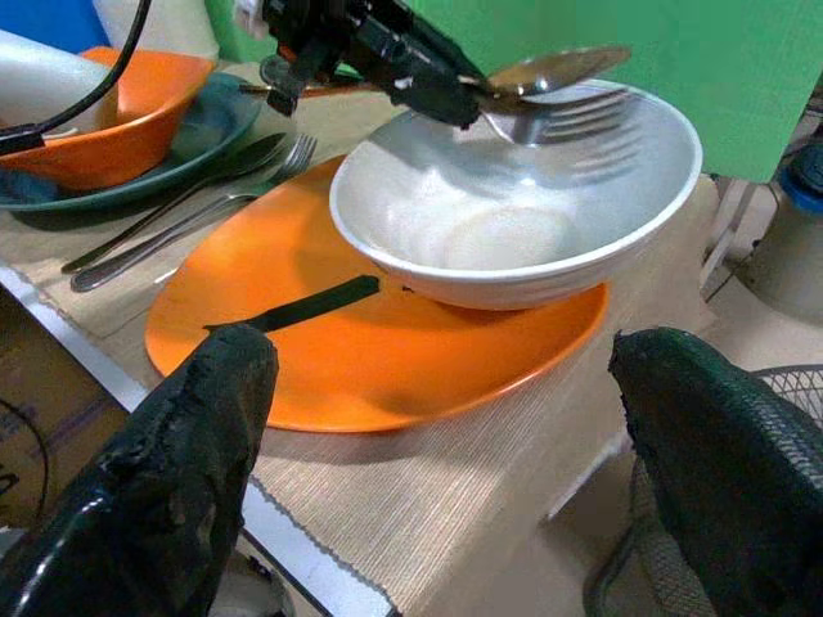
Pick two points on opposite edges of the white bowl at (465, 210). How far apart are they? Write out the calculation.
Real size: about 13.6 cm
Opposite edges: (336, 224), (693, 186)
Size in the image = sqrt((693 - 336)^2 + (224 - 186)^2) = 359 px
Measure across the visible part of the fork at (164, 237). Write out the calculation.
Real size: about 18.9 cm
Opposite edges: (78, 291), (315, 145)
Size in the image = sqrt((315 - 78)^2 + (291 - 145)^2) = 278 px
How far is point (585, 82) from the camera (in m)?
0.246
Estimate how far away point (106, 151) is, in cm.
34.0
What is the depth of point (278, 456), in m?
0.199
